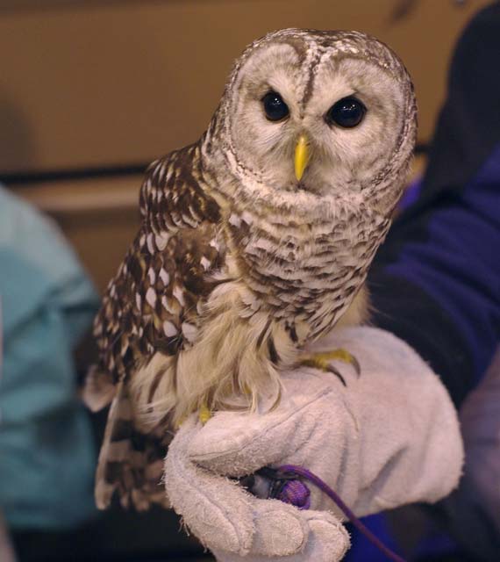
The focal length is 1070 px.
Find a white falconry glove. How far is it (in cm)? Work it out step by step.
Pixel: (325, 440)
Endpoints: (181, 514), (446, 395)
Size in pixels = sqrt((446 - 181)^2 + (514 - 395)^2) = 290 px
Actual size ≈ 24.0 cm
Distance from the camera = focal length * actual size / size in pixels = 1070 * 24.0 / 290 = 88.6 cm
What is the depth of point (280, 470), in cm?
85.4
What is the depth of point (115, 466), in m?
0.987
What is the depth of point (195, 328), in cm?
85.9
